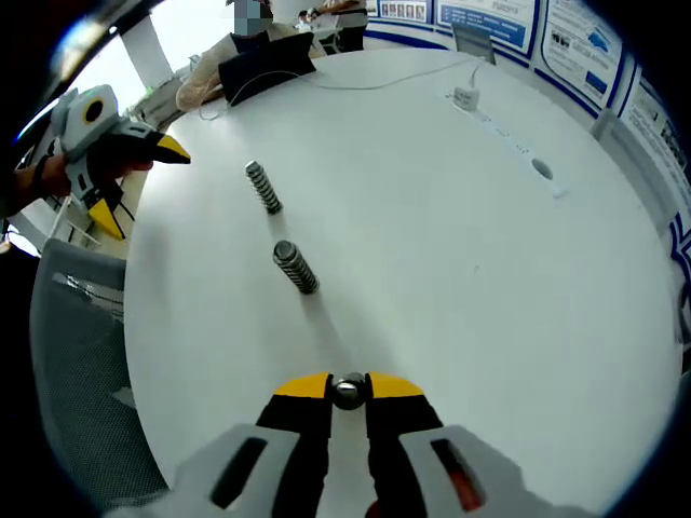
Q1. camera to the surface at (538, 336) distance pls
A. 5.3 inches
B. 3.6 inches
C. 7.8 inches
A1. A

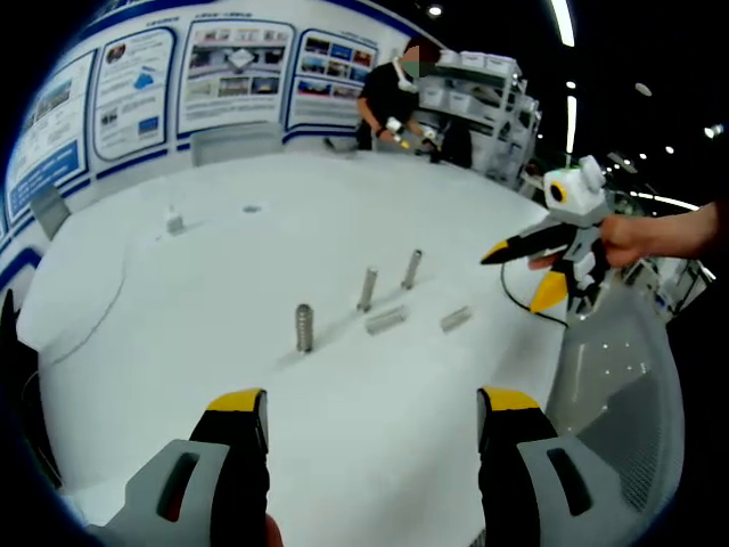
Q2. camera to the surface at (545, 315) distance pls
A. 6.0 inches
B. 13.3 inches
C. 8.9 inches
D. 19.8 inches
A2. B

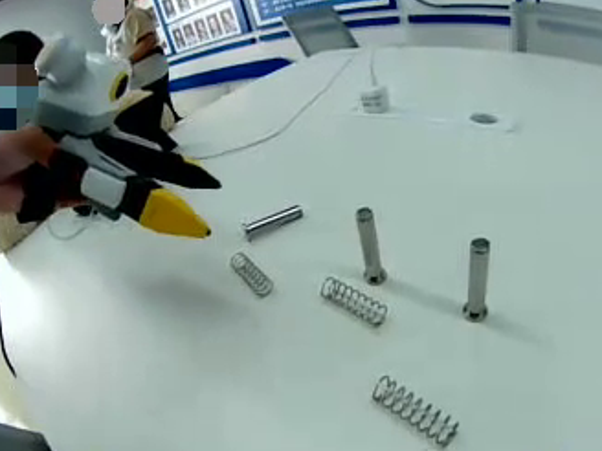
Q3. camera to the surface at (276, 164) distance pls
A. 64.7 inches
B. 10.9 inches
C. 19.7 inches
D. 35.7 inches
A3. C

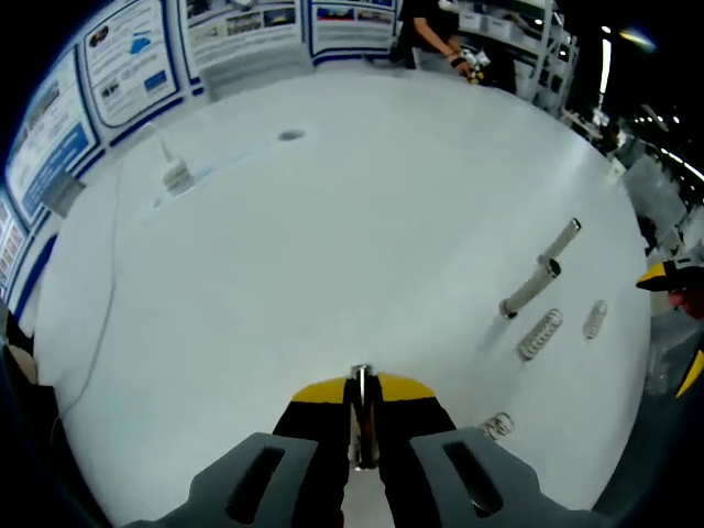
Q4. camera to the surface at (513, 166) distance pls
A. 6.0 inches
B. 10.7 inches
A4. B

